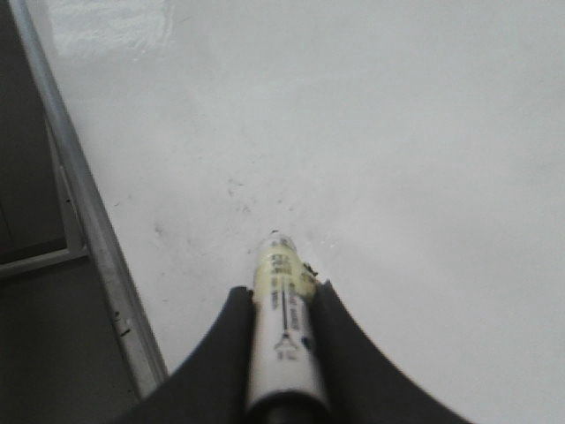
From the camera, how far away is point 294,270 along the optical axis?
0.129 meters

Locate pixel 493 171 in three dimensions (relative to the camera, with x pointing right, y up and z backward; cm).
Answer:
(9.2, 1.4, -19.4)

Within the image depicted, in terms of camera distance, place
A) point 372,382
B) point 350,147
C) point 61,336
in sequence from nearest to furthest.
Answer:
point 372,382 → point 350,147 → point 61,336

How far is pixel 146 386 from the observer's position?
0.237 meters

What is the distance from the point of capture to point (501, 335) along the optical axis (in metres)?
0.174

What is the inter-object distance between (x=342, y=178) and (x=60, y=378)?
1082 millimetres

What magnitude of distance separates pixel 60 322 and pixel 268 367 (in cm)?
121.6

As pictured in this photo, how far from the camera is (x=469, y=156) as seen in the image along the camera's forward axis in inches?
7.90

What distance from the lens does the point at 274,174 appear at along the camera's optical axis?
0.815 ft

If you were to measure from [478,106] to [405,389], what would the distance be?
171 mm

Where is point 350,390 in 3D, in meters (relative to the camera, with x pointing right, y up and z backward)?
(0.010, -0.030, -0.070)

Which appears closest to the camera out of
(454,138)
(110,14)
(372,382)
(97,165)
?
(372,382)

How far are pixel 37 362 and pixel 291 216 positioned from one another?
43.30 inches

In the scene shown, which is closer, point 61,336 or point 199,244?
point 199,244

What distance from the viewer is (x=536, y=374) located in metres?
0.165

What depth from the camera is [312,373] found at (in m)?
0.082

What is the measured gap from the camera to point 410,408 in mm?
65

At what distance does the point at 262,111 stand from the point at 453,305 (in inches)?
6.11

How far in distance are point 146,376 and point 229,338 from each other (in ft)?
0.595

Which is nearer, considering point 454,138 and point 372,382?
point 372,382

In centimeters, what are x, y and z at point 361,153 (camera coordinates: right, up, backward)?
(4.0, 2.6, -22.7)

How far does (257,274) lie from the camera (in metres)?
0.135

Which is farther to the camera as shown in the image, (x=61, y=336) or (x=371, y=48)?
(x=61, y=336)
